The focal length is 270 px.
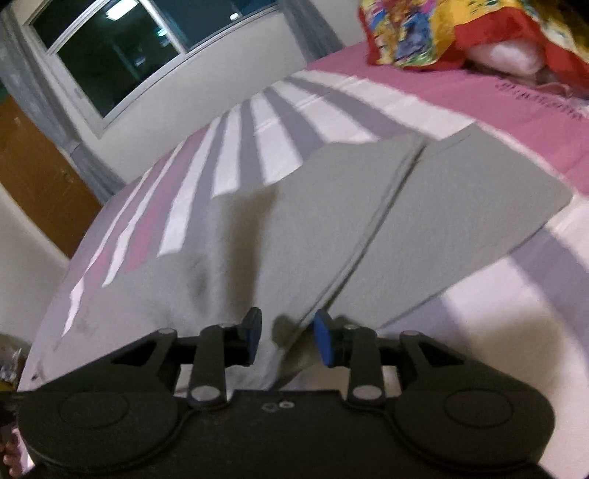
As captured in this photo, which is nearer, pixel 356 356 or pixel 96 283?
pixel 356 356

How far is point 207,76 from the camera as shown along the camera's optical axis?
1532 mm

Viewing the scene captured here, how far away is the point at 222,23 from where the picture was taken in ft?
4.436

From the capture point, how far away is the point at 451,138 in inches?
9.55

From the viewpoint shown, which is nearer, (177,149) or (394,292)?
(394,292)

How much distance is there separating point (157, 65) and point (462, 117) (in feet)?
6.662

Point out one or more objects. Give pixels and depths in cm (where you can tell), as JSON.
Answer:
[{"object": "pants", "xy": [349, 221]}, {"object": "window", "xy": [128, 47]}, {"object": "wooden door", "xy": [32, 173]}, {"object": "bed sheet", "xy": [497, 313], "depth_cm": 12.8}]

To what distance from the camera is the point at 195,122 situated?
1.705m

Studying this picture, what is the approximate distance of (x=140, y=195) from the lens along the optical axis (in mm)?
865

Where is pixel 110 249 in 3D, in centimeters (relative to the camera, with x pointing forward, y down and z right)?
(64.0, -0.7, -49.4)

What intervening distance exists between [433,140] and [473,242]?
15.4 centimetres

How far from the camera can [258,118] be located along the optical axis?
0.683 m

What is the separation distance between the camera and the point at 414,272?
17.9 cm

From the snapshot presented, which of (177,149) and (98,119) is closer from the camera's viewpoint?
(177,149)

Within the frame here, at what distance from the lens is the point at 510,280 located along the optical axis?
133 millimetres

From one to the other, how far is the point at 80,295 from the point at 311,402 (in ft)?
2.468

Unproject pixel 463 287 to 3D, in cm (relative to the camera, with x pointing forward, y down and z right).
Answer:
(15.1, 2.4, 11.6)

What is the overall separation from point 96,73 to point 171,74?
2.190 ft
